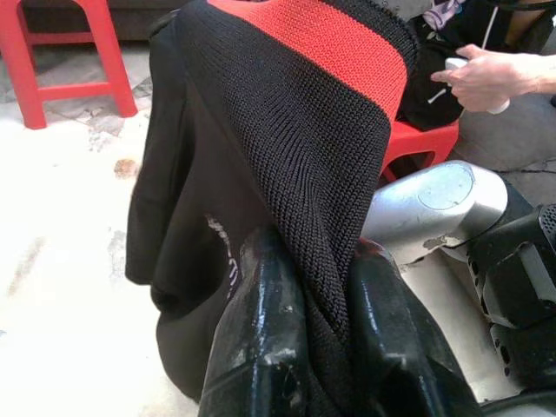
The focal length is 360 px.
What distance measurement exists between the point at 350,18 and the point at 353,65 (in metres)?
0.015

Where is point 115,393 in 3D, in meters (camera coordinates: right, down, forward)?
(-0.306, 0.343, 0.643)

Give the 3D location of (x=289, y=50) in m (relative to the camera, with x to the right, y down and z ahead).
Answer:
(0.002, -0.045, 0.100)

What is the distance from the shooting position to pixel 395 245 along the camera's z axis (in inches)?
13.62

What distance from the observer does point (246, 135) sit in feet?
0.283

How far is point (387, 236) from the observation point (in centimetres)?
34.2

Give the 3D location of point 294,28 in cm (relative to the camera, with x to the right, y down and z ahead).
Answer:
(0.4, -5.2, 10.2)

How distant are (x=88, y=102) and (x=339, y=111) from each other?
116.2cm

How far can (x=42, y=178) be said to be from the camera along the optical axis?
0.878m

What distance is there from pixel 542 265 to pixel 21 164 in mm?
1072

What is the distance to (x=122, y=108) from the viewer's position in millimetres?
1037

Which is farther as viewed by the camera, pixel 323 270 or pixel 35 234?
pixel 35 234

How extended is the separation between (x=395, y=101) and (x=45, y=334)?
2.681ft

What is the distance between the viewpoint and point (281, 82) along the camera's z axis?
0.315 ft

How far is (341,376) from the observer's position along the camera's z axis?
64mm

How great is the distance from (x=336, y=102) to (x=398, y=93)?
20 millimetres

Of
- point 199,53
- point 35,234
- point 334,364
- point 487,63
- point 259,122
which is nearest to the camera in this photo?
point 334,364

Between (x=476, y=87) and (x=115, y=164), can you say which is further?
(x=115, y=164)

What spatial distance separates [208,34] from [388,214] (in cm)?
26.4

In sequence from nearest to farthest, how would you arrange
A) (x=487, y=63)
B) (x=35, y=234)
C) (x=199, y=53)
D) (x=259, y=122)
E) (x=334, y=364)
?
(x=334, y=364)
(x=259, y=122)
(x=199, y=53)
(x=487, y=63)
(x=35, y=234)

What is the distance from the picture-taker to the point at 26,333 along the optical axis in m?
0.681

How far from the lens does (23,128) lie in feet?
3.111
